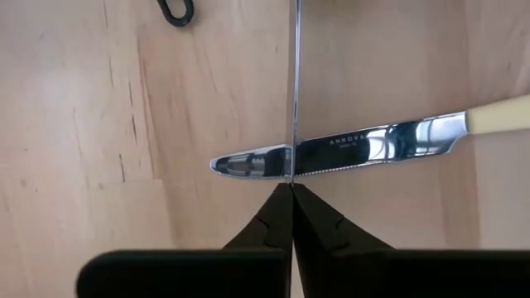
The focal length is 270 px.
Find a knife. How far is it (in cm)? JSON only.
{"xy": [391, 143], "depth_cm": 10.4}
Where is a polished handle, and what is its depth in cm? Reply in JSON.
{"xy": [503, 116], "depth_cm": 9.7}
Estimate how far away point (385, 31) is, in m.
0.10
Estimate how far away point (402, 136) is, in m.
0.10
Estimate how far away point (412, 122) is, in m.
0.10
